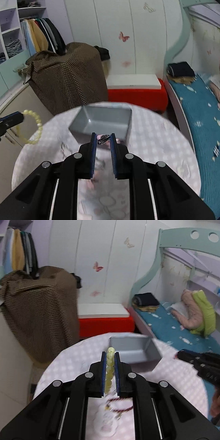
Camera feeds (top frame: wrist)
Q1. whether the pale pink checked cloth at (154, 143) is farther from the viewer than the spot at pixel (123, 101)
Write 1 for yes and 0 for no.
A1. 0

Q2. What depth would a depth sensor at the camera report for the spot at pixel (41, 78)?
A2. 659 mm

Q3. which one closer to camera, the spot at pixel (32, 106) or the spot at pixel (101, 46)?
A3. the spot at pixel (32, 106)

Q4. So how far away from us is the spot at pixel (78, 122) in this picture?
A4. 281 mm

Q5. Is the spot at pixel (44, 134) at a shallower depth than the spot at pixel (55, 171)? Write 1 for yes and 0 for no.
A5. 0

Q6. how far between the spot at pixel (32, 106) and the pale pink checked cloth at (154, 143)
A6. 932 mm

